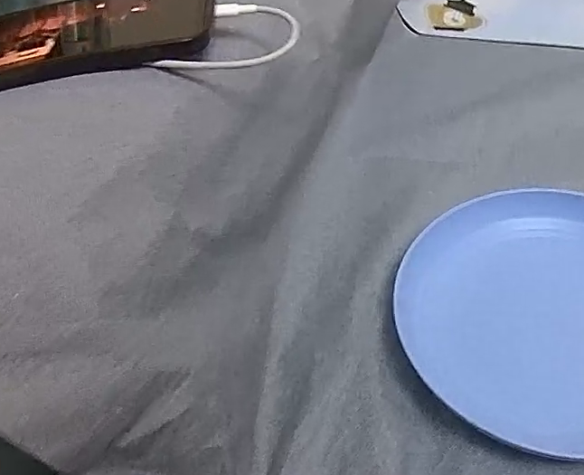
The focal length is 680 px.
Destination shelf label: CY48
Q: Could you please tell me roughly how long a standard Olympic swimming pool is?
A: A standard Olympic swimming pool is 50 metres long.
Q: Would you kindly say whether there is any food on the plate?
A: No, the plate is empty.
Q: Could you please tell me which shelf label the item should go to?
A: CY48
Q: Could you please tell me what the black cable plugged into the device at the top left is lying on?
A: The cable is actually white, and it is lying on a grey cloth.
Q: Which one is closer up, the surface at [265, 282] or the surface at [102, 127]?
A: The surface at [102, 127].
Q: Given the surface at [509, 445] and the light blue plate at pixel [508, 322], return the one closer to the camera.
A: The surface at [509, 445].
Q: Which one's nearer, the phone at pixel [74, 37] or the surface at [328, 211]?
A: The phone at pixel [74, 37].
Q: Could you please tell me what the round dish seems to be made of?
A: Plastic, it seems.
